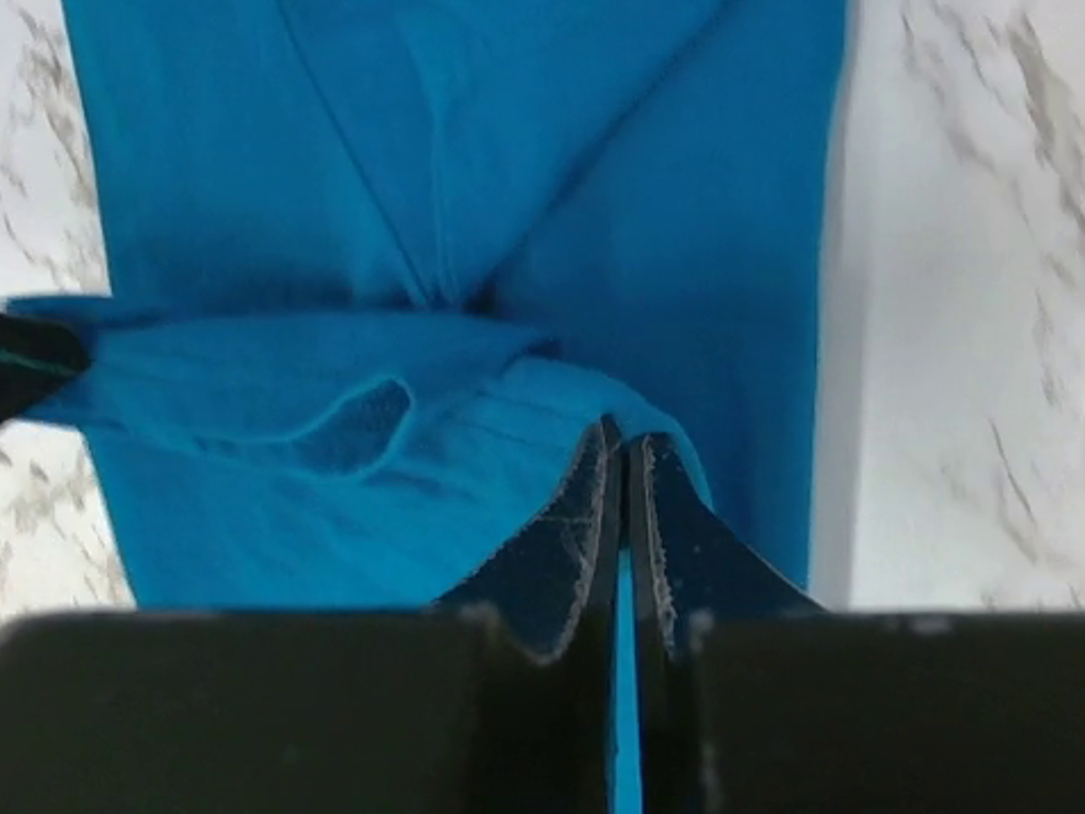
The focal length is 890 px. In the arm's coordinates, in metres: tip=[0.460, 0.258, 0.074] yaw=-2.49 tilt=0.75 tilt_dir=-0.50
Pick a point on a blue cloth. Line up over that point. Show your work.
Blue cloth: pixel (458, 62)
Going straight down, the gripper lands at: (711, 380)
Error right in the image ≈ -0.054 m
Error up in the image ≈ 0.069 m
Image right, in the arm's axes = (cos(yaw), sin(yaw)) = (cos(-2.49), sin(-2.49)) = (-0.795, -0.606)
Image up, in the arm's axes = (-sin(yaw), cos(yaw)) = (0.606, -0.795)
Move = error right × image right + error up × image up = -0.054 × (-0.795, -0.606) + 0.069 × (0.606, -0.795) = (0.085, -0.022) m
Goal = tip + move = (0.460, 0.258) + (0.085, -0.022) = (0.545, 0.236) m
Length of the move = √(0.085² + (-0.022)²) = 0.088 m
Lined up to begin with (within 0.02 m)? 0.088 ≥ 0.02, so no
